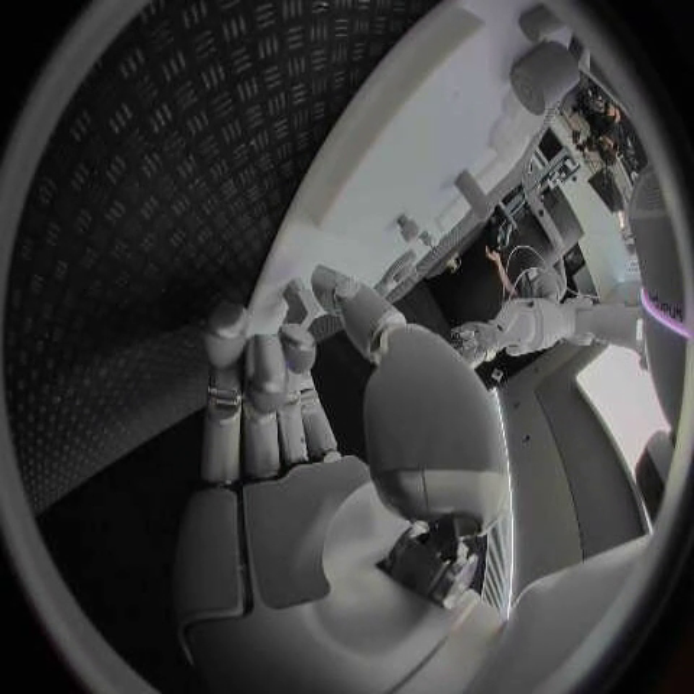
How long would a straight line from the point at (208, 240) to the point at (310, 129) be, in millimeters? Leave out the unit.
55
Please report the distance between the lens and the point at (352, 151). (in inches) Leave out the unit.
2.4
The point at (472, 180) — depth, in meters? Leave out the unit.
0.114
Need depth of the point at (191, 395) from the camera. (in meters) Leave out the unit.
0.153
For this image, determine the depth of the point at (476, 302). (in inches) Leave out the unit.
98.9
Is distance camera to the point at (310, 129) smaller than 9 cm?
Yep
